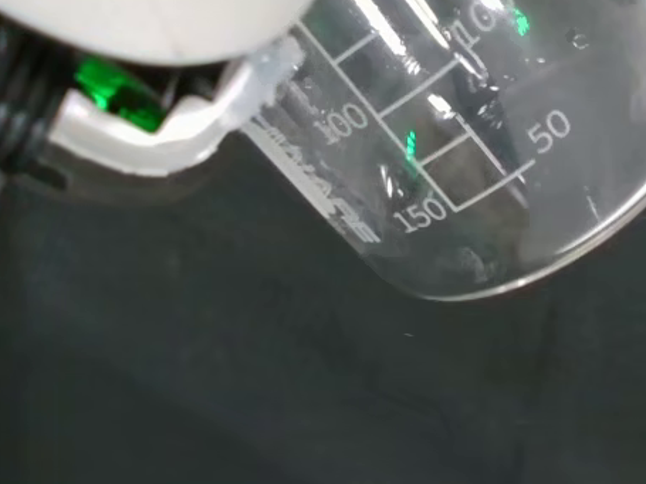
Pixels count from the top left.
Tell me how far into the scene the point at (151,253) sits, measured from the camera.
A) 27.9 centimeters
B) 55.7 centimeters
A
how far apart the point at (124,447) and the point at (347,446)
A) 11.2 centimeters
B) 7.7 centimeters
B
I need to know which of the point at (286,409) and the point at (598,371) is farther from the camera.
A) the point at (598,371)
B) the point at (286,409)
A
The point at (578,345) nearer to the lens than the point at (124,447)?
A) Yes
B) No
B
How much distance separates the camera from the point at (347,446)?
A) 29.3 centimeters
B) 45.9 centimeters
A
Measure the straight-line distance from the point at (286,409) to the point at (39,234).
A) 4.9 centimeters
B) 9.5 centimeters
B
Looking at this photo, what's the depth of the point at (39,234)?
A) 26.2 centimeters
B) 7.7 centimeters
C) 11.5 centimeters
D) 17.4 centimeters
A
